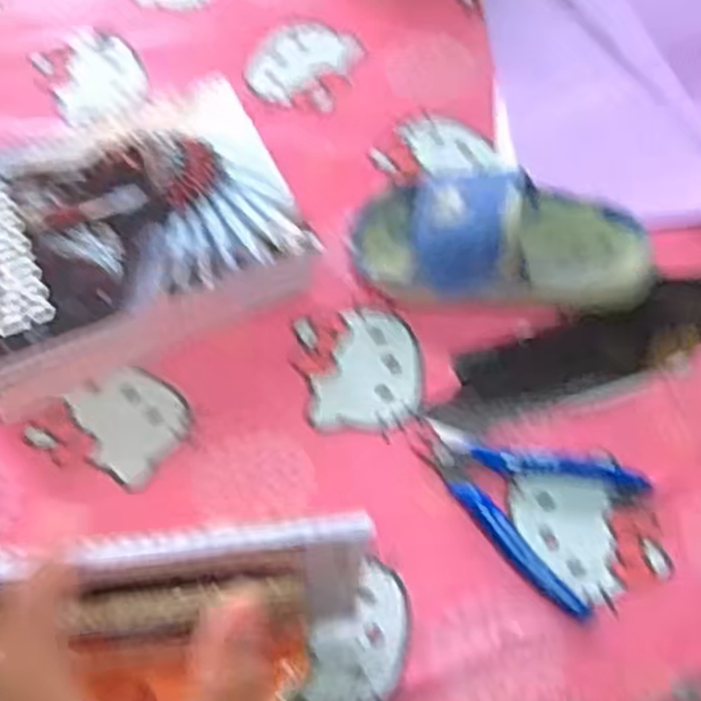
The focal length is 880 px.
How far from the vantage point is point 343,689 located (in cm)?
42.3

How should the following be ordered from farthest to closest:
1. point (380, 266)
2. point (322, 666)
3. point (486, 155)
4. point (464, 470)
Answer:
1. point (486, 155)
2. point (380, 266)
3. point (464, 470)
4. point (322, 666)

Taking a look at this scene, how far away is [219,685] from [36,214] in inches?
13.26

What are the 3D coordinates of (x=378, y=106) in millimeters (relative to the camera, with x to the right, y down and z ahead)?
(17, -170, 621)

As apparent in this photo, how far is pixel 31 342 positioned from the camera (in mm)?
470

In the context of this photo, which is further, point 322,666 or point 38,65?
point 38,65

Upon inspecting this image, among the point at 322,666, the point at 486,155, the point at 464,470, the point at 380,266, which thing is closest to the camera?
the point at 322,666

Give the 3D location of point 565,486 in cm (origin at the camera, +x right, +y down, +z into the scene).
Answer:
(11.5, 7.5, 48.2)

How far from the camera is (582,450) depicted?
1.621 ft

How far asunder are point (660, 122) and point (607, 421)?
0.748ft

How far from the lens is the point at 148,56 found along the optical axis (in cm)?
63.4

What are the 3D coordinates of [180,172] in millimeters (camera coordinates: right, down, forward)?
(-105, -107, 527)

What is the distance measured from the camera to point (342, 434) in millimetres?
498

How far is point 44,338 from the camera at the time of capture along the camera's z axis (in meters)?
0.47

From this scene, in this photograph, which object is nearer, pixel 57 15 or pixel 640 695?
pixel 640 695

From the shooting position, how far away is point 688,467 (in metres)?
0.49

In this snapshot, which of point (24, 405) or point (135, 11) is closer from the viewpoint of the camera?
point (24, 405)

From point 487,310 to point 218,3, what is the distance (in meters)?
0.33

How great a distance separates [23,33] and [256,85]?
18.4 centimetres

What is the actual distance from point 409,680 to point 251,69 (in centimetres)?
42.9

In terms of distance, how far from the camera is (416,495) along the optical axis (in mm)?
480

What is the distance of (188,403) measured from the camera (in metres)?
0.50

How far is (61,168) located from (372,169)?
7.89 inches
